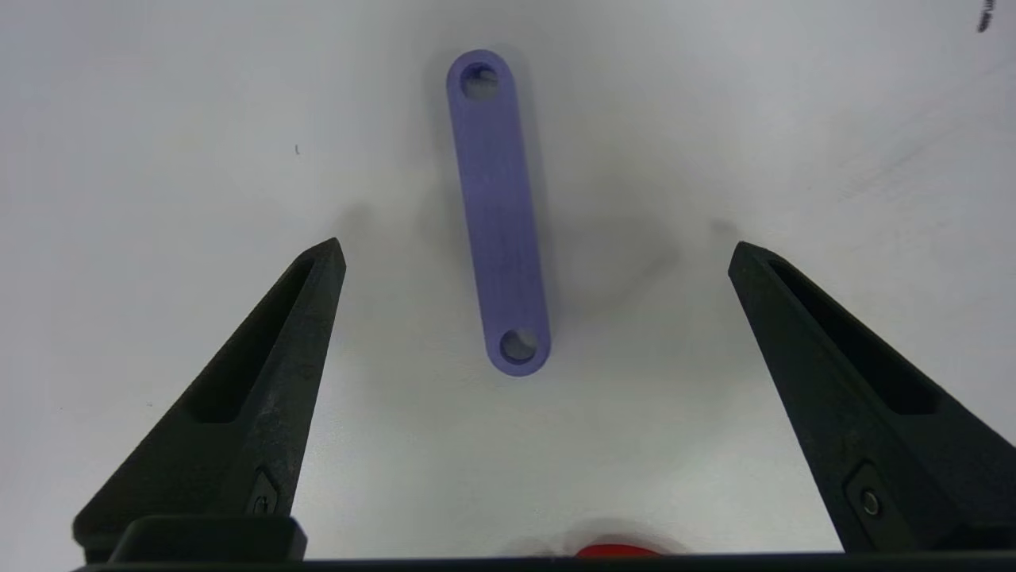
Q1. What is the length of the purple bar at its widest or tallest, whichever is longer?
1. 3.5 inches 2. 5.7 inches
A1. 1

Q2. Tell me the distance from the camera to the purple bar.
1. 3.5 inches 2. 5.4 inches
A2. 2

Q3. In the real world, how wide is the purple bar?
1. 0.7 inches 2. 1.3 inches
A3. 1

